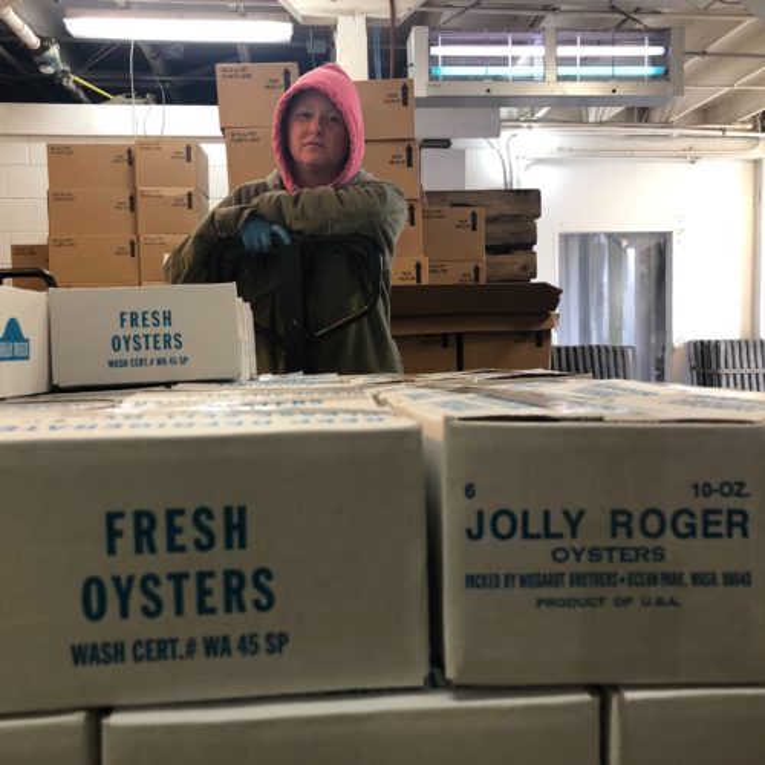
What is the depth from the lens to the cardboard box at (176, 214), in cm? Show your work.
Opposite edges: (135, 211), (208, 210)
Real span across the line of sight ≈ 36.6 cm
Span in the image = √((208 − 135)² + (211 − 210)²) = 73 px
Focal length ≈ 670 px
Distance from the camera = focal length × real span ÷ span in the image = 670 × 36.6 ÷ 73 = 335.9 cm
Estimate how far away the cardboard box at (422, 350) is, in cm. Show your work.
Opposite edges: (399, 354), (457, 352)
Real span across the line of sight ≈ 19.7 cm
Span in the image = √((457 − 399)² + (354 − 352)²) = 58 px
Distance from the camera = focal length × real span ÷ span in the image = 670 × 19.7 ÷ 58 = 227.6 cm
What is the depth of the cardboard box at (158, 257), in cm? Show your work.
Opposite edges: (161, 234), (161, 282)
Real span across the line of sight ≈ 24.0 cm
Span in the image = 282 − 234 = 48 px
Distance from the camera = focal length × real span ÷ span in the image = 670 × 24.0 ÷ 48 = 335.0 cm
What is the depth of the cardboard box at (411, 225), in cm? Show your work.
Opposite edges: (409, 201), (409, 257)
Real span across the line of sight ≈ 23.9 cm
Span in the image = 257 − 201 = 56 px
Distance from the camera = focal length × real span ÷ span in the image = 670 × 23.9 ÷ 56 = 285.9 cm
